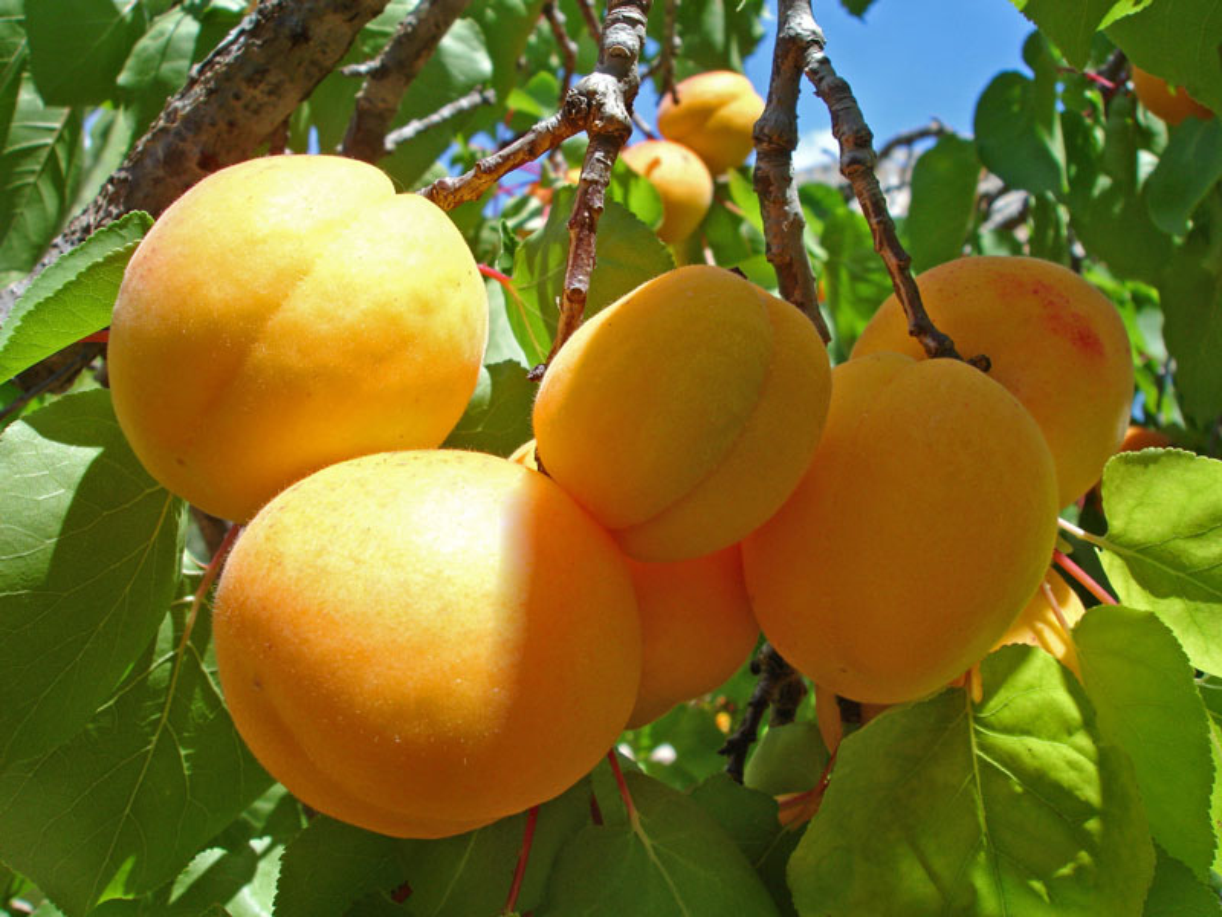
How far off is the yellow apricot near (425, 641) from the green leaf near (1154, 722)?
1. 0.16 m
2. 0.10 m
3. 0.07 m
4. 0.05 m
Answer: 2.
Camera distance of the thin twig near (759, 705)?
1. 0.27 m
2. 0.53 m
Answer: 1.
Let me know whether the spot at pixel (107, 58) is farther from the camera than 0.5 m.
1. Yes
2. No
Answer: 2.
